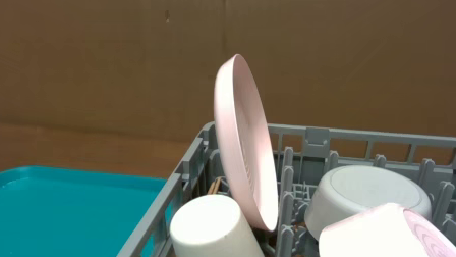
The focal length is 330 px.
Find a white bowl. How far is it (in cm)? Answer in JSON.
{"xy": [356, 187], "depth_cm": 30.9}
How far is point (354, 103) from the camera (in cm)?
55.5
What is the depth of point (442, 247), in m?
0.194
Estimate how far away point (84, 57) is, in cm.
64.2
